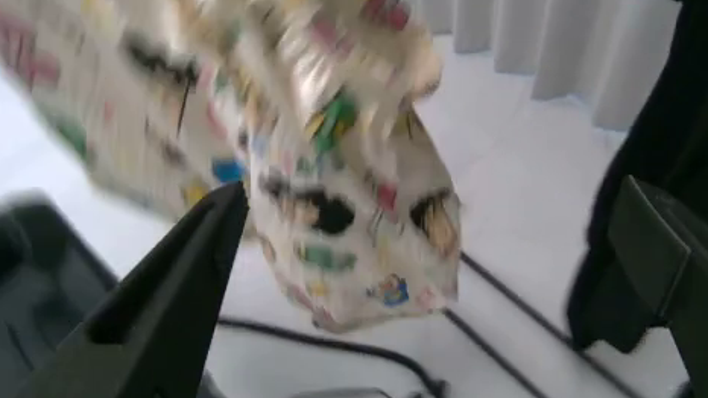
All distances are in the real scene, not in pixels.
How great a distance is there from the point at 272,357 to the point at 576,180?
961 millimetres

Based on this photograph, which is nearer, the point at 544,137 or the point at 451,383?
the point at 451,383

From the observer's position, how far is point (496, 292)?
1.185 m

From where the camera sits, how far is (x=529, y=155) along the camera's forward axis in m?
1.455

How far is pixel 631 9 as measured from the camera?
47.59 inches

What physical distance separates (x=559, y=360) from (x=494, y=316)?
0.174m

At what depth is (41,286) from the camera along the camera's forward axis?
0.454 meters

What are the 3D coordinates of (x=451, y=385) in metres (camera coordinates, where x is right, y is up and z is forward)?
(0.217, -0.411, 1.063)

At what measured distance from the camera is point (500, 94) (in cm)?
163.6

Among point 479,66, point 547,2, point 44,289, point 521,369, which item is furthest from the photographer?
point 479,66

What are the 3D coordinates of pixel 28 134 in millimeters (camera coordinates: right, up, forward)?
(-1119, 222, 1769)

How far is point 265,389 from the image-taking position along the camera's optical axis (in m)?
1.124

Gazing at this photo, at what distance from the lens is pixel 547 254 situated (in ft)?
4.053

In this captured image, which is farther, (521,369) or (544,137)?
(544,137)

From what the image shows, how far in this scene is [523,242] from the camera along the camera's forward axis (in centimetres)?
126.8

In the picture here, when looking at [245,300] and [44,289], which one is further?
[245,300]

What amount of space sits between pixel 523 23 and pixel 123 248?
1.383 meters

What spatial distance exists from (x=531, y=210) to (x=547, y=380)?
47.4 centimetres

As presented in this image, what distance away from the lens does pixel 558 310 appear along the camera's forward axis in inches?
44.59

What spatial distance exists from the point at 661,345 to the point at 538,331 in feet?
0.917

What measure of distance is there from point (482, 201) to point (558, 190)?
221 mm

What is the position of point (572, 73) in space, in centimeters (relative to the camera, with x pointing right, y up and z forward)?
(69.7, 40.2, 151.7)

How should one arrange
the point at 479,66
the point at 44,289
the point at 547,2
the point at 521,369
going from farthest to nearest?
the point at 479,66, the point at 547,2, the point at 521,369, the point at 44,289
